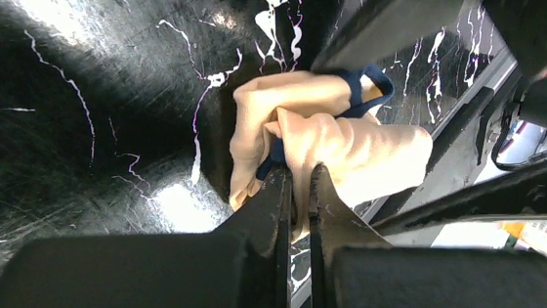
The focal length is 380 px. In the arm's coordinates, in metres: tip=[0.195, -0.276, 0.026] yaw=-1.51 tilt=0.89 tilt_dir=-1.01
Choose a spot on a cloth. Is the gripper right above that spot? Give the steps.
Cloth: pixel (314, 119)
Where the gripper would land: (270, 151)
Offset right in the image ≈ 0.002 m
Offset up in the image ≈ 0.022 m
Image right, in the arm's axes = (cos(yaw), sin(yaw)) = (cos(-1.51), sin(-1.51)) = (0.061, -0.998)
Image up, in the arm's axes = (-sin(yaw), cos(yaw)) = (0.998, 0.061)
Move = offset right × image right + offset up × image up = 0.002 × (0.061, -0.998) + 0.022 × (0.998, 0.061) = (0.022, -0.001) m
New position = tip + move = (0.195, -0.276) + (0.022, -0.001) = (0.217, -0.277) m
Length of the move = √(0.022² + (-0.001)²) = 0.022 m
Lined up (within 0.02 m)? 0.022 ≥ 0.02, so no
